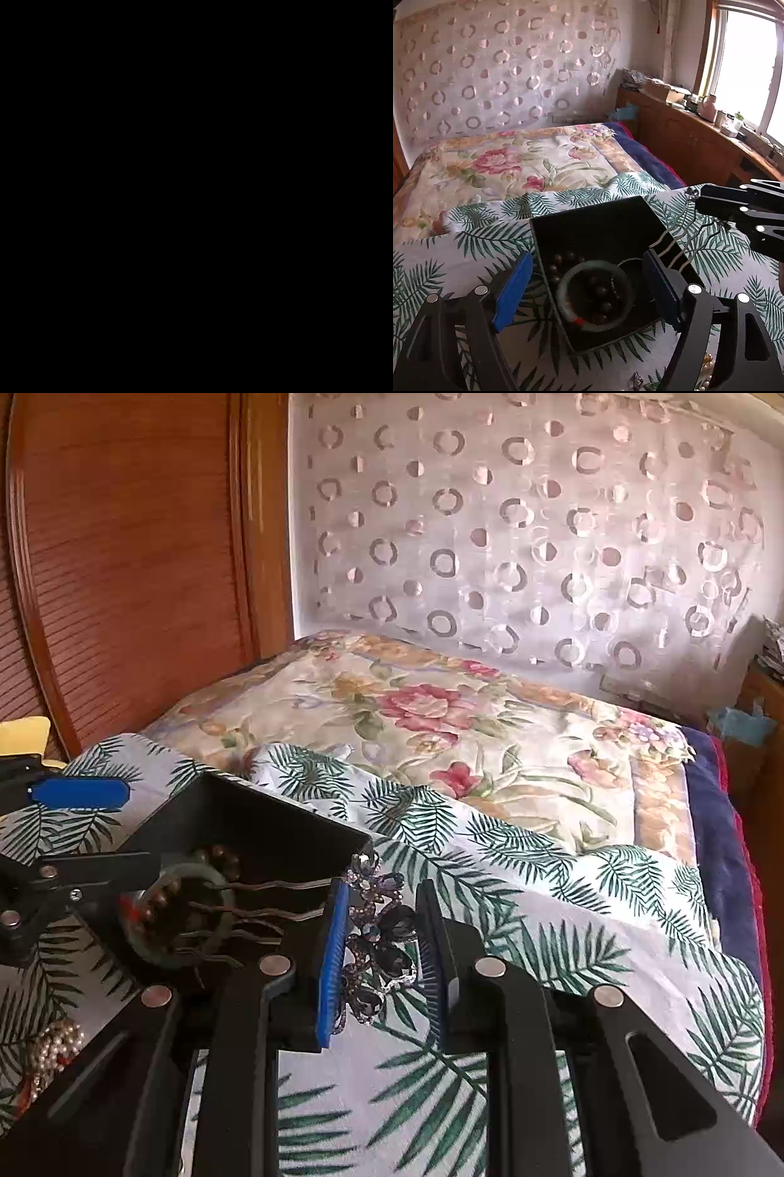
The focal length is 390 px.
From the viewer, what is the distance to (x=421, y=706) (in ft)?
3.310

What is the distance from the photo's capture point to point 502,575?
1.590 meters

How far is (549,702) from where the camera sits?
1071mm

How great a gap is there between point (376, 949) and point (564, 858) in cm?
56.4

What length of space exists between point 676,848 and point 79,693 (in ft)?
4.485

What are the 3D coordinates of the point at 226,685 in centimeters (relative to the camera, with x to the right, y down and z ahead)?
(-46.4, -28.4, 100.9)

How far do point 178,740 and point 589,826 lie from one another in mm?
858

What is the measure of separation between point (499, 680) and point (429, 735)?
426mm

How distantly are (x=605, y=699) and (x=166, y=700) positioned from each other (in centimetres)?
188.6

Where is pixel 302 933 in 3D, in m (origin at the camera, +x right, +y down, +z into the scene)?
(-0.022, 0.037, 0.092)

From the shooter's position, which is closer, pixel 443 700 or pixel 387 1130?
pixel 387 1130

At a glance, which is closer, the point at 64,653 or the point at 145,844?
the point at 145,844

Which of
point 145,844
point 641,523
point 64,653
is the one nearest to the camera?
point 145,844

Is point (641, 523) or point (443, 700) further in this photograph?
point (641, 523)

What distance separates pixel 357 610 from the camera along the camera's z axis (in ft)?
6.534

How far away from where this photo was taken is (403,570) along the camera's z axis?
176.5cm

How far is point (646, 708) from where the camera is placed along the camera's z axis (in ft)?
5.268

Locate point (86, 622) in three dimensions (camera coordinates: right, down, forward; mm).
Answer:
(-717, -392, 651)

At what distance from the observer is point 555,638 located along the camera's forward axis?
1663 mm

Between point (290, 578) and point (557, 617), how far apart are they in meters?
1.483

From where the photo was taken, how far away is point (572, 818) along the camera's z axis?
27.14 inches

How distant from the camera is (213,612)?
3.396ft

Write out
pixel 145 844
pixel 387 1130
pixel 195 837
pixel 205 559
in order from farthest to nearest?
pixel 205 559
pixel 195 837
pixel 145 844
pixel 387 1130
